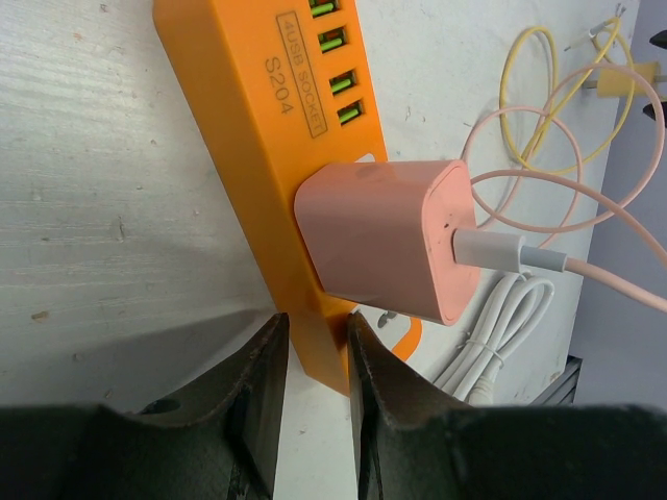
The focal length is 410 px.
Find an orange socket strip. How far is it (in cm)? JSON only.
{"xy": [263, 68], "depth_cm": 10.4}
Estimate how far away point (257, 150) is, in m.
0.11
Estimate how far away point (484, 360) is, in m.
0.29
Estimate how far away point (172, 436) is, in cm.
4.1
